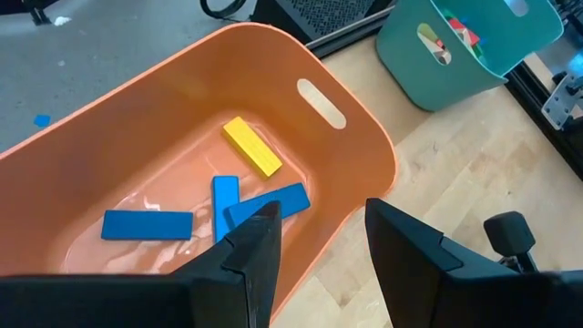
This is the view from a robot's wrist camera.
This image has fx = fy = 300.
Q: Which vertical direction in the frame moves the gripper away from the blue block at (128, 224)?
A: up
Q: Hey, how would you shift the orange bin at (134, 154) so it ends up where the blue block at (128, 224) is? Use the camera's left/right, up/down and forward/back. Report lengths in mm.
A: 6 mm to the left, 60 mm down, 1 mm forward
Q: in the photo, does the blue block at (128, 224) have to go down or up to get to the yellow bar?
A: up
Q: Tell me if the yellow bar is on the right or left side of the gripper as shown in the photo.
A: left
